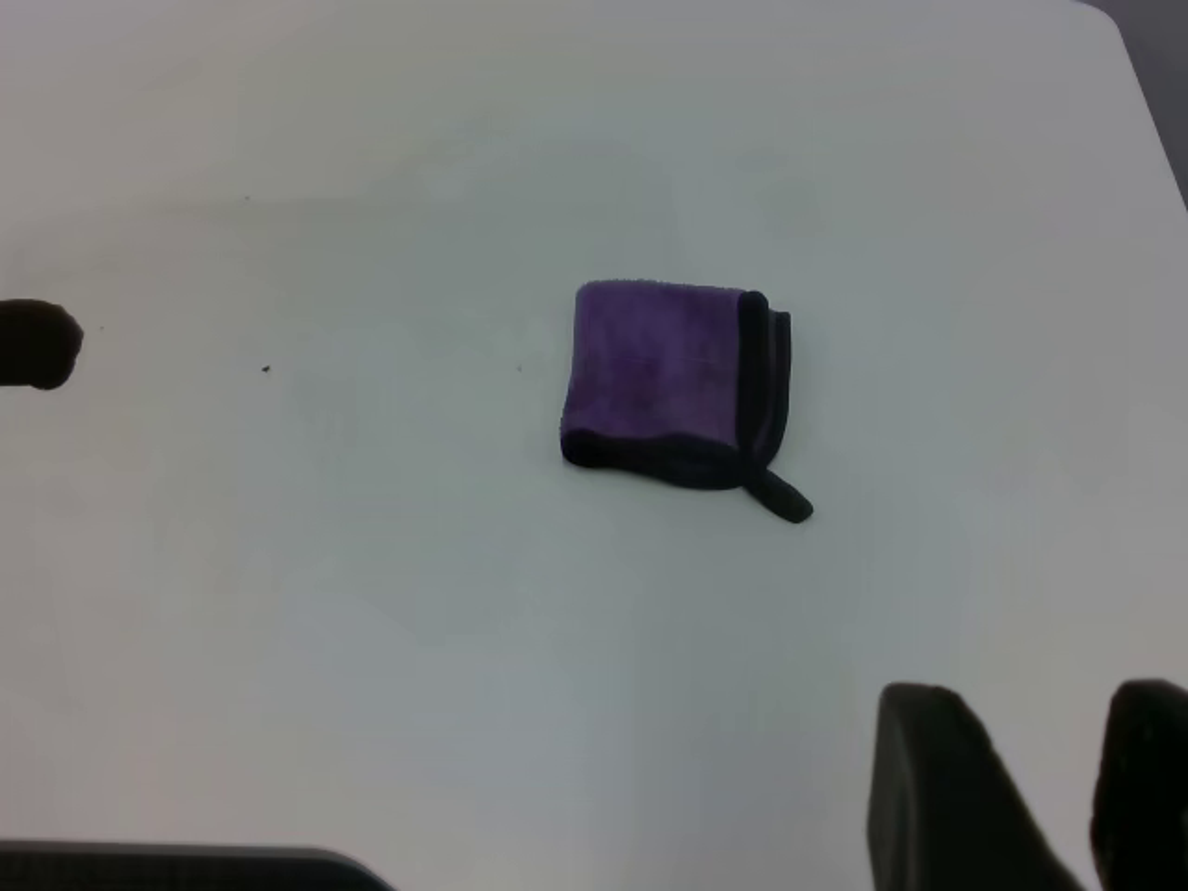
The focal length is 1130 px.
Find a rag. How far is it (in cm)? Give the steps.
Location: (658, 372)
Endpoints: (569, 382), (788, 408)
Apparent size = sqrt((788 - 569)**2 + (408 - 382)**2) = 221 px
True size ~ 11.2 cm
Depth = focal length * true size / apparent size = 1130 * 11.2 / 221 = 57.3 cm
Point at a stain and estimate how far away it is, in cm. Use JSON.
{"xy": [36, 346], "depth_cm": 59.9}
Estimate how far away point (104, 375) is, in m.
0.589
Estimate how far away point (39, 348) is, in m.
0.598
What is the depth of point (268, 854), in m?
0.460
